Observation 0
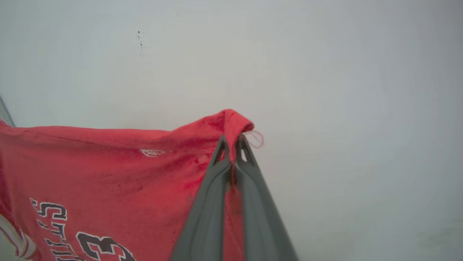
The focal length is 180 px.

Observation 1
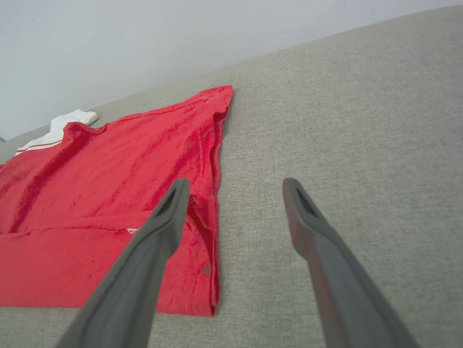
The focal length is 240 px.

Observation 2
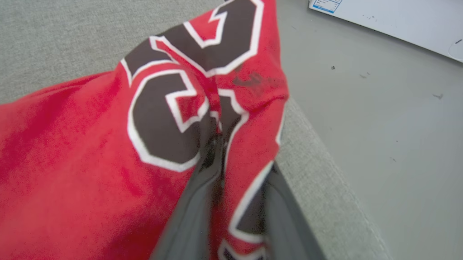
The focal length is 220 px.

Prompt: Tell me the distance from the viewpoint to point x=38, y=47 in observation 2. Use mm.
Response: About 138 millimeters

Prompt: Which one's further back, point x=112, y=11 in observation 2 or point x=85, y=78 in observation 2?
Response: Point x=112, y=11 in observation 2

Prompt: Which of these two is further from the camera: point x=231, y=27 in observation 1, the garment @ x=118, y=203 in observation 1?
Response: Point x=231, y=27 in observation 1

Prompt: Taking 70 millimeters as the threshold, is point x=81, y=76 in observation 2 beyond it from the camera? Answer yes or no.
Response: Yes

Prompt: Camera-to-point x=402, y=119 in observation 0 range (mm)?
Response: About 316 millimeters

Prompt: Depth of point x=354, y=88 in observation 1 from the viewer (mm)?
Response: About 234 millimeters

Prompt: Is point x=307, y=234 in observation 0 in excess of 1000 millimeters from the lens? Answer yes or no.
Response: No

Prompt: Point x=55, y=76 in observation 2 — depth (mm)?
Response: About 132 millimeters

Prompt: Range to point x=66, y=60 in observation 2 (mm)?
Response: About 137 millimeters

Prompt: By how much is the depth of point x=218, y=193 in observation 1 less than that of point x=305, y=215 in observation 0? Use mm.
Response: 224 millimeters

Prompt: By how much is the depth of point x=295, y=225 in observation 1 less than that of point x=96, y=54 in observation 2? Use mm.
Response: 59 millimeters

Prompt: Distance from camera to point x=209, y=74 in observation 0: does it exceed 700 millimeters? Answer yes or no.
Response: No

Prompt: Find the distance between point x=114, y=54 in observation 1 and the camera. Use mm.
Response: About 570 millimeters

